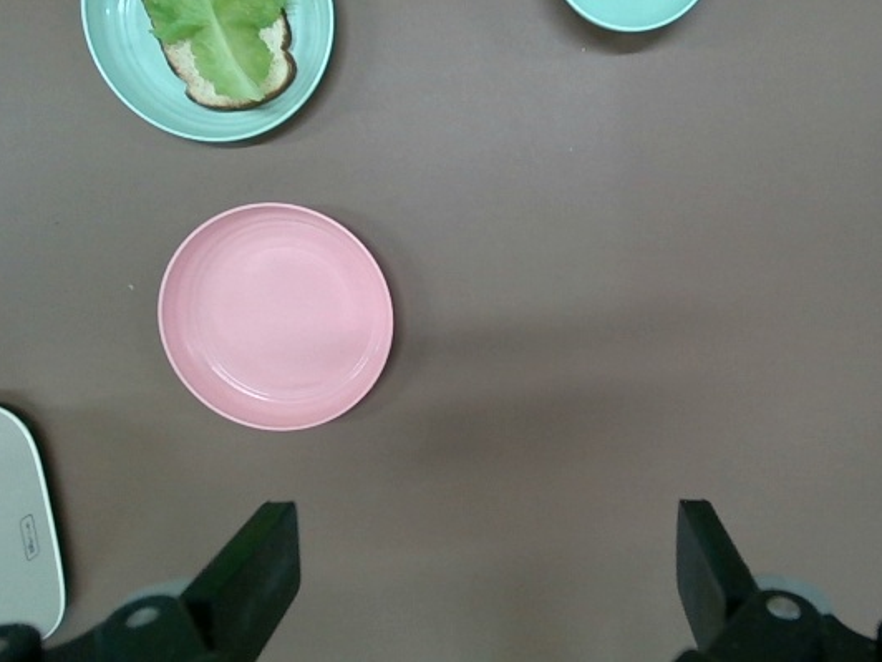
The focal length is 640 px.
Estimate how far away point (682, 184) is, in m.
0.567
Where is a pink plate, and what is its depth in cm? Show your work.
Location: (272, 306)
Opposite edges: (159, 316), (392, 316)
Size in the image = 392 - 159 = 233 px
Actual size ≈ 19.8 cm
Distance = focal length * actual size / size in the image = 640 * 19.8 / 233 = 54.4 cm
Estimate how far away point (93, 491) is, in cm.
58.8
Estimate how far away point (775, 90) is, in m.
0.559
